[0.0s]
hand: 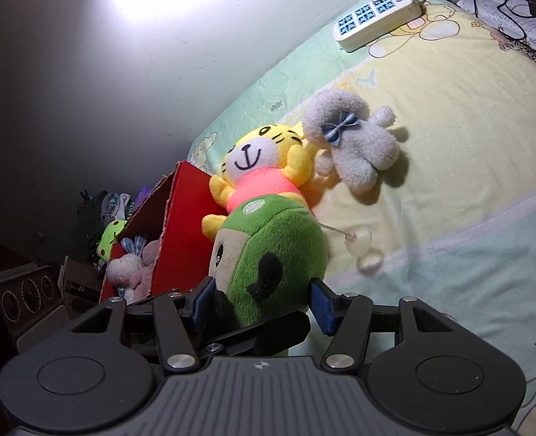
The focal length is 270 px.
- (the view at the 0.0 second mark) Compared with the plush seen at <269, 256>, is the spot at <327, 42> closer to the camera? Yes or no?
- No.
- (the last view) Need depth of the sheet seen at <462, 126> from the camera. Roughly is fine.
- Approximately 20 cm.
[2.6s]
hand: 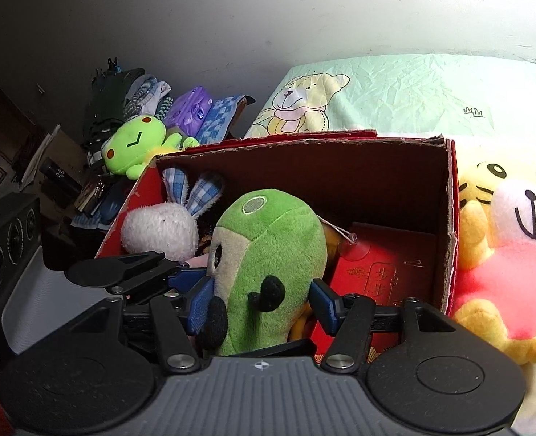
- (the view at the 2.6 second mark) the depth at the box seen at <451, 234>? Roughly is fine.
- Approximately 10 cm.
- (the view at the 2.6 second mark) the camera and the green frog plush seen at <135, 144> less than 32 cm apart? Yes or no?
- No.
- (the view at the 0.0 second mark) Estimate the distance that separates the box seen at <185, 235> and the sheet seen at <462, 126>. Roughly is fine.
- Approximately 32 cm.
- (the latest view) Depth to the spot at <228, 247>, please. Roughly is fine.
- Approximately 14 cm.
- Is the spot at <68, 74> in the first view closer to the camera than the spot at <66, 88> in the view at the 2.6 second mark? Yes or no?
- Yes.
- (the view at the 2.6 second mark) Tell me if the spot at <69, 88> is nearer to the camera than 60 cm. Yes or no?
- No.
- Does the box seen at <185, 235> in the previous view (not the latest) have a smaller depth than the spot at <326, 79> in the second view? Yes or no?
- Yes.
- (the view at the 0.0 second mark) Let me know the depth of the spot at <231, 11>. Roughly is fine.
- Approximately 49 cm.
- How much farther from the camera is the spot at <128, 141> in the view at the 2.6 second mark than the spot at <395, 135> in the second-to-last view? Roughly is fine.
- 18 cm.
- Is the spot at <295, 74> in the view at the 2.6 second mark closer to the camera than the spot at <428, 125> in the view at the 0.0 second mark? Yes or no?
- No.
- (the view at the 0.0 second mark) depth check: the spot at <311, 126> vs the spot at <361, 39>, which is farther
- The spot at <361, 39>.
